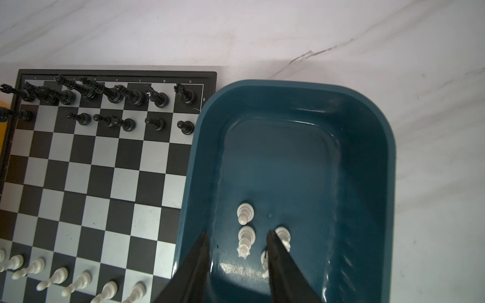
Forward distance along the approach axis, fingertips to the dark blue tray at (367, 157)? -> Around 6.6 centimetres forward.
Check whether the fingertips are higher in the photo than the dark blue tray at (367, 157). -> Nope.
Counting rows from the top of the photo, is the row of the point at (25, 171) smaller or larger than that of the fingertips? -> The row number is smaller for the point at (25, 171).
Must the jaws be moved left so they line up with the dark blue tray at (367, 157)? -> nope
